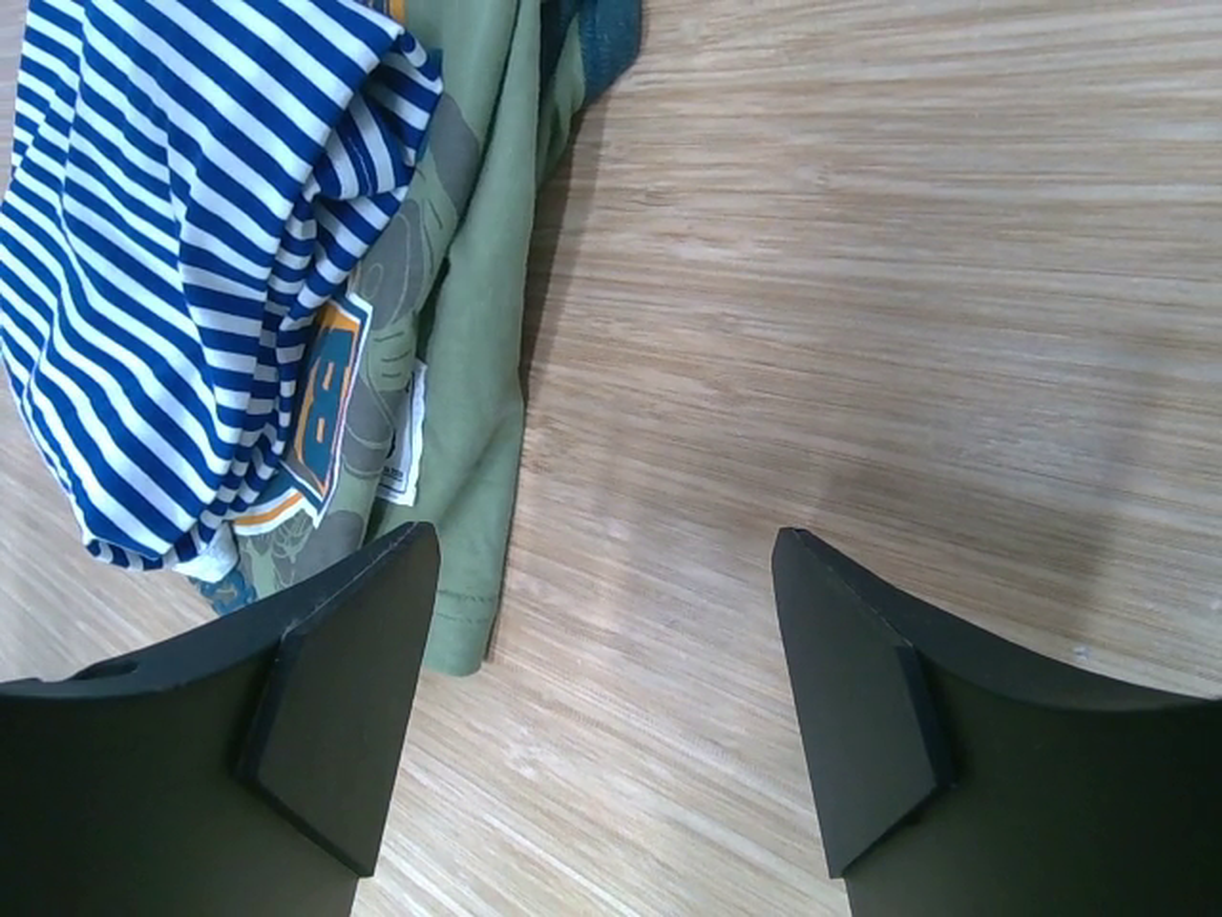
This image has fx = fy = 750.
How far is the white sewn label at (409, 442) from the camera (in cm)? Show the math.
Actual size ≈ 3.5 cm
Opposite edges: (395, 501), (425, 380)
Size in the image = sqrt((425 - 395)^2 + (501 - 380)^2) = 125 px
Distance from the camera = focal length * actual size / size in the image = 750 * 3.5 / 125 = 21.0 cm
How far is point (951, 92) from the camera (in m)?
0.14
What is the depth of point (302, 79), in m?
0.17
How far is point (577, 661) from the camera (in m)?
0.20
